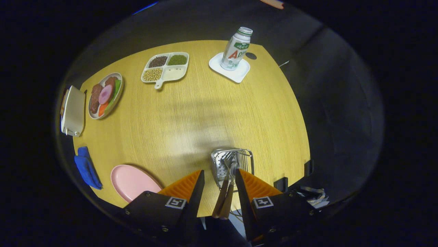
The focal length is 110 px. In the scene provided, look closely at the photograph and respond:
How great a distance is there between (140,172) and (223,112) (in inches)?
12.19

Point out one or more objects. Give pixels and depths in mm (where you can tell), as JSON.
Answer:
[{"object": "bottle", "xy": [236, 49], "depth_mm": 246}, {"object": "pink plate", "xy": [131, 182]}, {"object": "blue cloth", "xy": [87, 167]}, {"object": "wire cutlery holder", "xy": [237, 158]}]

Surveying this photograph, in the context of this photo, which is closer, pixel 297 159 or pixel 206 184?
pixel 206 184

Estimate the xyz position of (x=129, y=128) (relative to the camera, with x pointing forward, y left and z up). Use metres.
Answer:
(0.234, 0.271, -0.014)

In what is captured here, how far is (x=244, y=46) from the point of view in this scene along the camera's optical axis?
22.9 centimetres

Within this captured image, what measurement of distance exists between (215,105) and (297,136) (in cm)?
35.8

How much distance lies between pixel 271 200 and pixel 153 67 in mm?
477

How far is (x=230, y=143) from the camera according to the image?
29.9 cm

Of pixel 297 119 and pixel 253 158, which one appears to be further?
pixel 297 119

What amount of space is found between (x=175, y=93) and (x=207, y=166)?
254 millimetres

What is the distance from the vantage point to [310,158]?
0.37 m

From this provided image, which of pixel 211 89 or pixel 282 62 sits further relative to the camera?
pixel 282 62

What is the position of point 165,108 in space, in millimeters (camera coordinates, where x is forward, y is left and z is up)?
(281, 161, 51)

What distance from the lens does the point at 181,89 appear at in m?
0.31

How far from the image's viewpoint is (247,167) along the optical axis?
0.29 m

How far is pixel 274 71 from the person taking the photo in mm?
444

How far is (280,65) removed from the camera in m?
0.53

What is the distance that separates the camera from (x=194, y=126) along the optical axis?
0.29 metres
